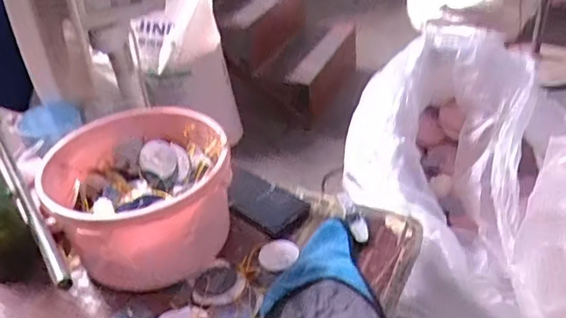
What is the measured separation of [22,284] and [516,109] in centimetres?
69.4

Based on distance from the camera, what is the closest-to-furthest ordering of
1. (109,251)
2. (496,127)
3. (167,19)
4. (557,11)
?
(109,251) → (496,127) → (557,11) → (167,19)

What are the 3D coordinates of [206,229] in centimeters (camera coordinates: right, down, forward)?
(-9.1, 8.4, 64.3)

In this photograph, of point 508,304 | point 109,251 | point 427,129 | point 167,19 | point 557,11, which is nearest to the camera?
point 109,251

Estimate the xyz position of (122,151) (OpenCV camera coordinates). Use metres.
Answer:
(-0.219, -0.010, 0.740)

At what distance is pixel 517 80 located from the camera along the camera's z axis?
0.801 meters

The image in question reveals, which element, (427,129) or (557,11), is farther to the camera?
(557,11)

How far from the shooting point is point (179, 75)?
73.59 inches

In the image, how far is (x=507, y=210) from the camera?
2.373ft

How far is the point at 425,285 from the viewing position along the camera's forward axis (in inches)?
28.73

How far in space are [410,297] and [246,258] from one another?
0.251 meters

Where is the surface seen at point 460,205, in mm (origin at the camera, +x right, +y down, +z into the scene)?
(281, 74, 857)

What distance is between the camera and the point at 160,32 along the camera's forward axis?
1.810 m

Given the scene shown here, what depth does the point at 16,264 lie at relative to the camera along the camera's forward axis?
2.195 ft

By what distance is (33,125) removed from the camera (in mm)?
941

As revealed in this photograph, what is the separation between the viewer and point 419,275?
0.732m

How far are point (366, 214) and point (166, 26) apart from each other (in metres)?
1.306

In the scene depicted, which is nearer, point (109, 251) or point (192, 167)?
point (109, 251)

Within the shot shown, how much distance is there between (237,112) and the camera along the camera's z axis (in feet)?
6.892

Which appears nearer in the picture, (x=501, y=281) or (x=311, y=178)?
(x=501, y=281)

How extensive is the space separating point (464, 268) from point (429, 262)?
0.045m

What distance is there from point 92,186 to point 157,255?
0.437 ft

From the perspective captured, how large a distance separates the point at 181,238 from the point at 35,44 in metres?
0.394
